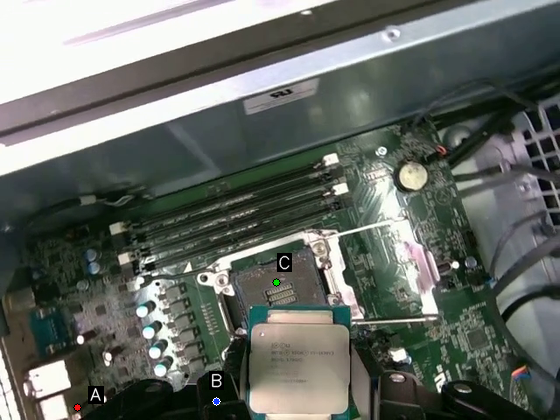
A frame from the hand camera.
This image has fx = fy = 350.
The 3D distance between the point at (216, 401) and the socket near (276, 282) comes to 143 millimeters.
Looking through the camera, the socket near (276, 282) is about 240 millimeters away.
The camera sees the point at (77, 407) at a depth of 221 millimeters.
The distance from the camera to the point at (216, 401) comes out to 99 millimeters.
